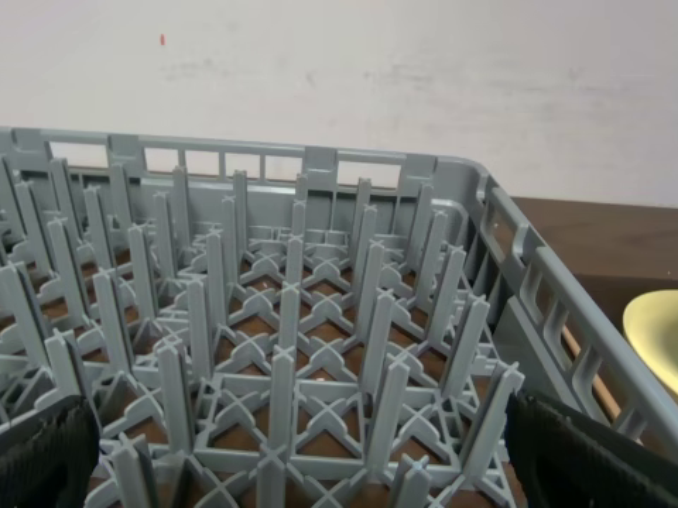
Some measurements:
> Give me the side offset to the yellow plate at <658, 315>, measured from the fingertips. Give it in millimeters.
About 300 millimeters to the right, I think.
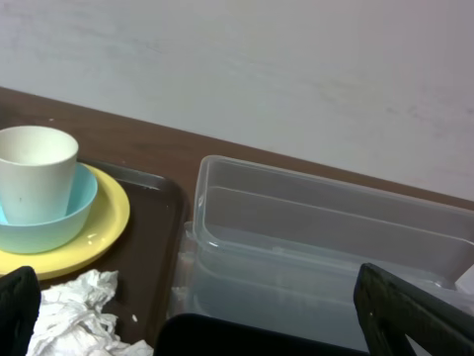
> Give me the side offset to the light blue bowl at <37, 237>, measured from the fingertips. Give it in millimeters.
About 134 millimeters to the left, I think.
